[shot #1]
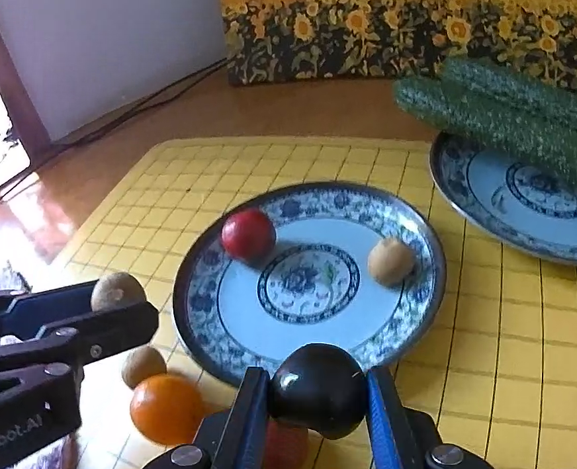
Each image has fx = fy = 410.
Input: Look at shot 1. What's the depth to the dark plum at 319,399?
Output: 101 mm.
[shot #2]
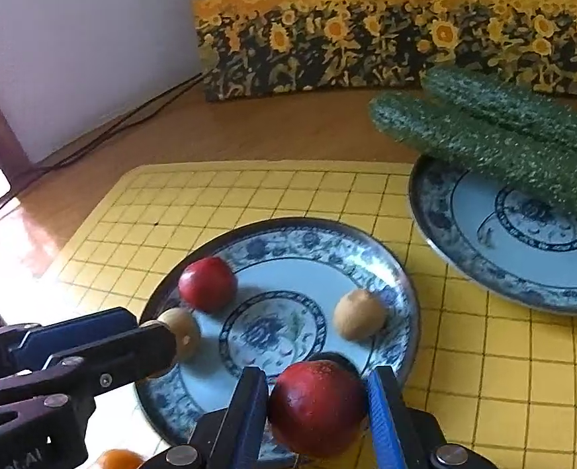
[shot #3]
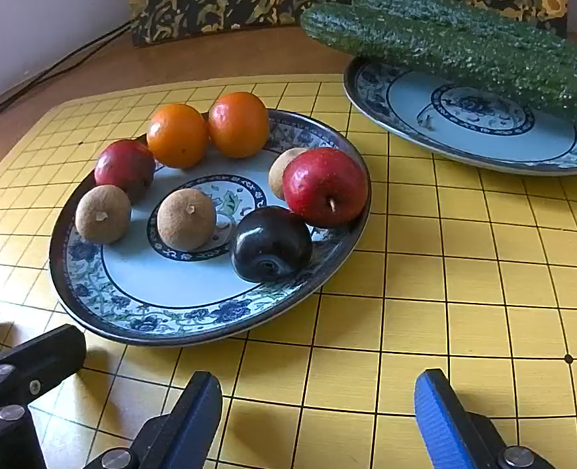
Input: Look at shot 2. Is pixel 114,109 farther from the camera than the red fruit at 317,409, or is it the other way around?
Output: Pixel 114,109.
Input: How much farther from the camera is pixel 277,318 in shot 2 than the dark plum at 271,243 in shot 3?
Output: 71 mm.
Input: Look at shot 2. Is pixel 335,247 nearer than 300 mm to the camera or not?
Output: Yes.
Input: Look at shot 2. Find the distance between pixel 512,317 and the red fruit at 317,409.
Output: 125 mm.
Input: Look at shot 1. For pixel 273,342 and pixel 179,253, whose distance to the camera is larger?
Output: Pixel 179,253.
